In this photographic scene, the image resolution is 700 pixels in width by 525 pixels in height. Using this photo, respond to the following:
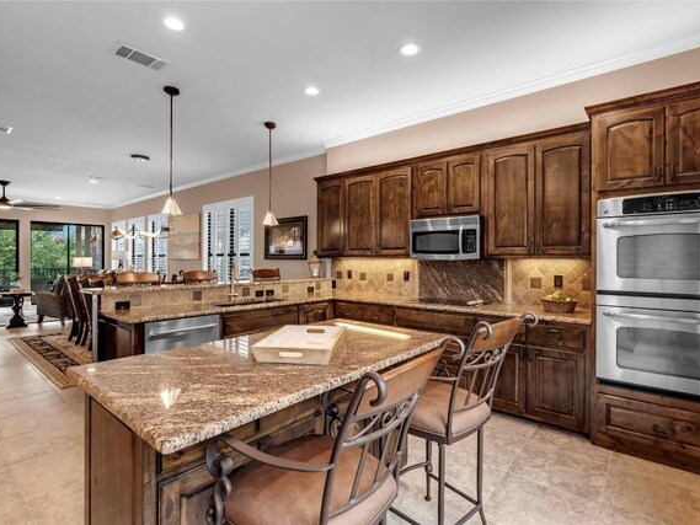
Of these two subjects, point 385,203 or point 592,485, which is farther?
point 385,203

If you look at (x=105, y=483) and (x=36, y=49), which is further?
(x=36, y=49)

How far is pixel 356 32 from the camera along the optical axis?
9.15ft

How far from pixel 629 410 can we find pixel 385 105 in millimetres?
3490

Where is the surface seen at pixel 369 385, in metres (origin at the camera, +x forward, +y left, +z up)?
(0.97, -0.05, -0.31)

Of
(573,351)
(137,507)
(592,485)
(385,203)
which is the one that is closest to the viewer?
(137,507)

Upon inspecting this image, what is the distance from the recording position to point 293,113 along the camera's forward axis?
4332 mm

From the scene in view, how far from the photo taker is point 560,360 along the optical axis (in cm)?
287

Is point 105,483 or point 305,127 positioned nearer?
point 105,483

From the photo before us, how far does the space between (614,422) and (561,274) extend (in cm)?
130

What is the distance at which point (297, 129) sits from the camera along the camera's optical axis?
4848mm

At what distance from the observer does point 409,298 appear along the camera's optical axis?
4306 mm

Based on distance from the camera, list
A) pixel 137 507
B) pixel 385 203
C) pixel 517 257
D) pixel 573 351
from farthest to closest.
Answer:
pixel 385 203
pixel 517 257
pixel 573 351
pixel 137 507

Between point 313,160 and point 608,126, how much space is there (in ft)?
12.9

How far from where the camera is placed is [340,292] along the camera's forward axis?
16.6ft

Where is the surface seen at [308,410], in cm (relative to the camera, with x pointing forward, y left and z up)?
(155, 17, -60)

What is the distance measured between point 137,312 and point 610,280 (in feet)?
11.9

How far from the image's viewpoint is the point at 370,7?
250cm

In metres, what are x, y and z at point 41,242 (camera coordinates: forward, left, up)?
(10.56, 8.47, 0.54)

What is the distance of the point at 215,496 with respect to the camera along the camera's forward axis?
3.35 feet

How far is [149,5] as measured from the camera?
98.5 inches

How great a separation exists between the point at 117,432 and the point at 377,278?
380 centimetres

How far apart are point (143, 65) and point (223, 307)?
2189 mm
